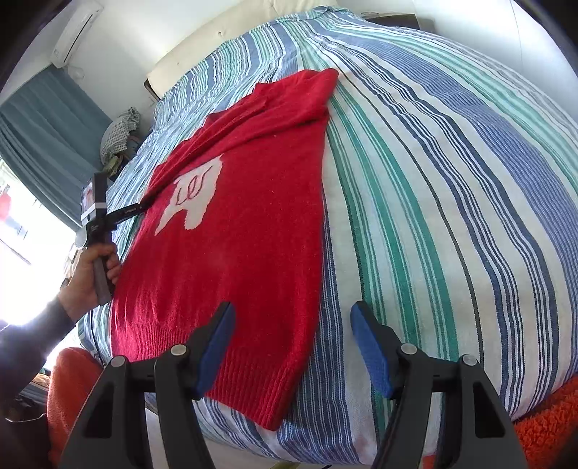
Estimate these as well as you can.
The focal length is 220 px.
camera depth of the small red sweater seen at column 252, row 216 - 18.2 cm
striped bed pixel - column 433, row 180
